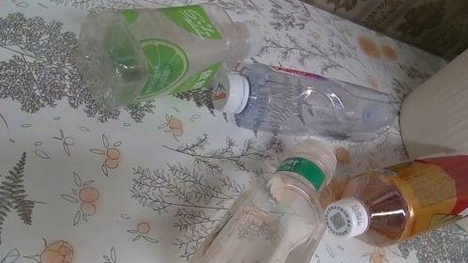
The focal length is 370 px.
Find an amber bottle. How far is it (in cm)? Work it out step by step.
Location: (401, 204)
Edge pixels: (399, 164), (416, 236)
Size in the image = √((416 - 399)² + (236 - 164)²) = 74 px
Physical size ≈ 6.2 cm
Depth = focal length · physical size / size in the image = 370 · 6.2 / 74 = 31.0 cm
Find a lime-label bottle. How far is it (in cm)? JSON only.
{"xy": [148, 49], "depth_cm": 24.4}
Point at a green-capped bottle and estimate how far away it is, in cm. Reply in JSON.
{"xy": [256, 251], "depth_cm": 21.8}
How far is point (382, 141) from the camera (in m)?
0.415
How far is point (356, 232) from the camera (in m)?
0.280
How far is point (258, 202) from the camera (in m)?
0.241
